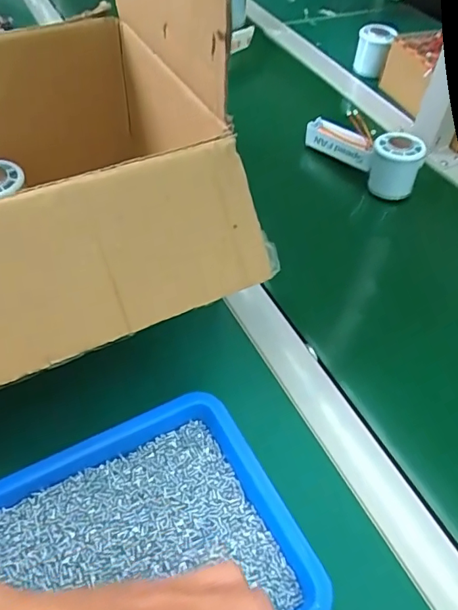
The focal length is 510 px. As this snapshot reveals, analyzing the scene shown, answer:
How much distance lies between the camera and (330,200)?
27.28 inches

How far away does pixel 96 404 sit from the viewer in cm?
42.0

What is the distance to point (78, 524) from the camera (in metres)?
0.340

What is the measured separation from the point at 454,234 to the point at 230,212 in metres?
0.596

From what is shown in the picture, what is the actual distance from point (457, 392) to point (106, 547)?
758 mm

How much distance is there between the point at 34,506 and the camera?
0.343 m

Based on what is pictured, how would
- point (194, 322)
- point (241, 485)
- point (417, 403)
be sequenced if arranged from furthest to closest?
point (417, 403), point (194, 322), point (241, 485)

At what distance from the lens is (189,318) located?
0.415 meters

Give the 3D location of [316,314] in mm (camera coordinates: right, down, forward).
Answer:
(151, 16, 875)

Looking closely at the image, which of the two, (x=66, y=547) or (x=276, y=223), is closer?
(x=66, y=547)

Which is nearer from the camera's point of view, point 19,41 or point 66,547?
point 66,547

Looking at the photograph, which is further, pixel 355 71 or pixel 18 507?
pixel 355 71

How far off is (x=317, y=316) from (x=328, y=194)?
258mm

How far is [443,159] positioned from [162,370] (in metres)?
0.479

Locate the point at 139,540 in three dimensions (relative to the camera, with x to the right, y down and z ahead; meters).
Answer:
(-0.060, 0.158, 0.338)

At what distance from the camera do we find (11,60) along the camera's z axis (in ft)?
1.498

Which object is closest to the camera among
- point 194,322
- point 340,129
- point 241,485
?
point 241,485

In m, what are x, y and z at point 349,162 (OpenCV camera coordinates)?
(0.153, -0.181, 0.644)

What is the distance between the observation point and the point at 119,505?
352 mm

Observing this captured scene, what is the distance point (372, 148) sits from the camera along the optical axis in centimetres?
59.4

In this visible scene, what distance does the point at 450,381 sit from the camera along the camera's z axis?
913mm

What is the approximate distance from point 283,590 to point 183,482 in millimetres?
96

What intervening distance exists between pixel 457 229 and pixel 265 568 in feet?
2.206
